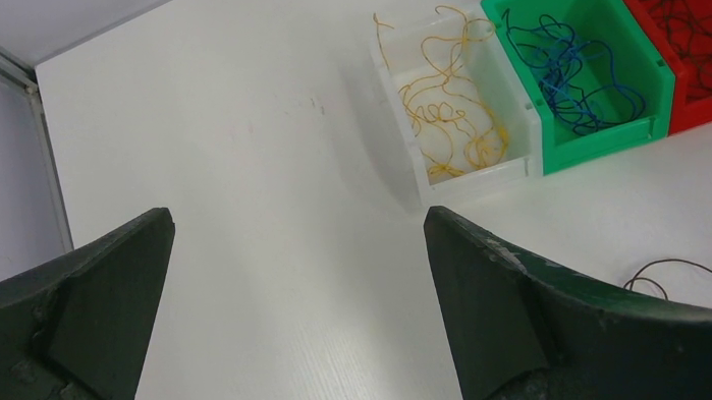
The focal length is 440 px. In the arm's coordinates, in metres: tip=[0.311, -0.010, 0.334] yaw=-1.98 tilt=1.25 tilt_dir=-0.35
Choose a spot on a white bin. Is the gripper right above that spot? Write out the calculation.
White bin: at (486, 68)
Where the gripper would land: (364, 287)
Error right in the image ≈ 0.140 m
Error up in the image ≈ 0.207 m
Image right, in the arm's axes = (cos(yaw), sin(yaw)) = (cos(-1.98), sin(-1.98)) = (-0.398, -0.917)
Image up, in the arm's axes = (-sin(yaw), cos(yaw)) = (0.917, -0.398)
Move = error right × image right + error up × image up = 0.140 × (-0.398, -0.917) + 0.207 × (0.917, -0.398) = (0.134, -0.211) m
Target = tip + move = (0.311, -0.010) + (0.134, -0.211) = (0.445, -0.221) m
Length of the move = √(0.134² + (-0.211)²) = 0.250 m
Lined up (within 0.02 m)? 0.250 ≥ 0.02, so no
